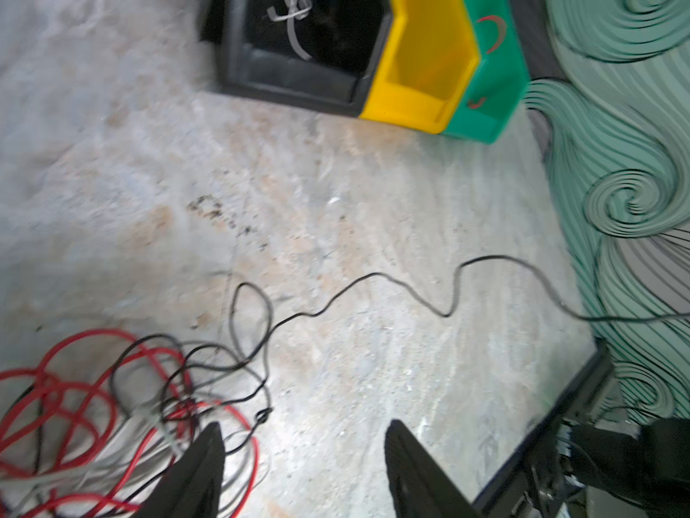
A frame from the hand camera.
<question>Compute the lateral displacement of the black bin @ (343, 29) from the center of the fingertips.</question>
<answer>Right: 3.7 cm.</answer>
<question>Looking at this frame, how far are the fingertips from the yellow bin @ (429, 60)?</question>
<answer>35.2 cm.</answer>
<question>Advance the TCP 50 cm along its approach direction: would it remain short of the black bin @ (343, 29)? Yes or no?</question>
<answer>No.</answer>
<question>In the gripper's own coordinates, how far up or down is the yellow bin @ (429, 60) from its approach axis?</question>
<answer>Up: 13.1 cm.</answer>
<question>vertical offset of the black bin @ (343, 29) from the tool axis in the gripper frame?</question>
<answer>Up: 14.5 cm.</answer>
